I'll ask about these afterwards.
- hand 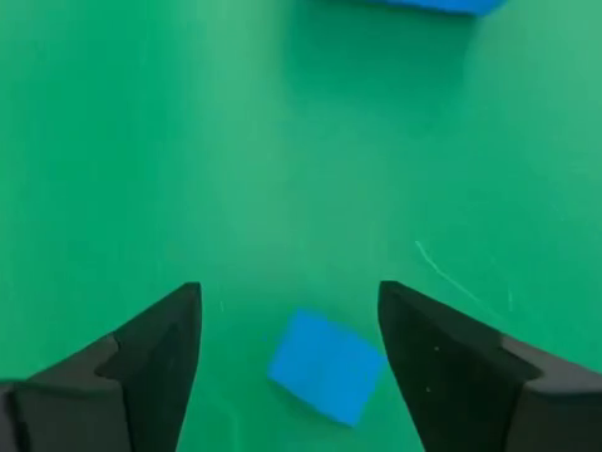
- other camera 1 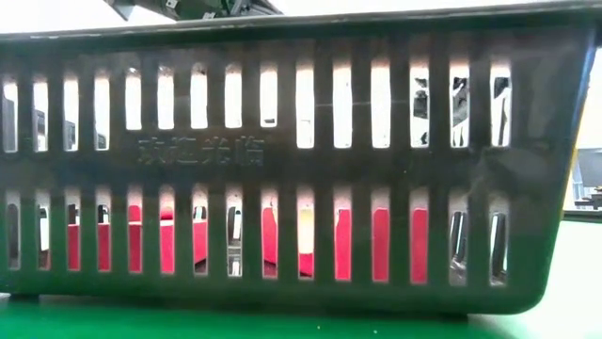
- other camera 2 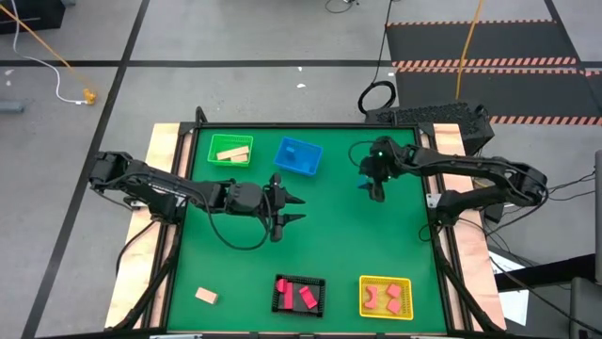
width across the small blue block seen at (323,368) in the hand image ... 4.1 cm.
